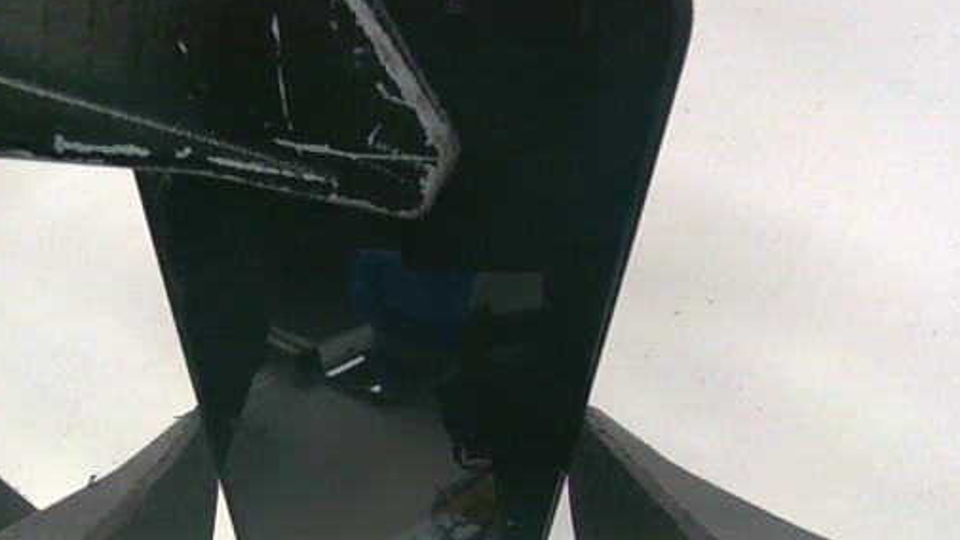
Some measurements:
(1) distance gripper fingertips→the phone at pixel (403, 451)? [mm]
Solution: Roughly 7 millimetres.
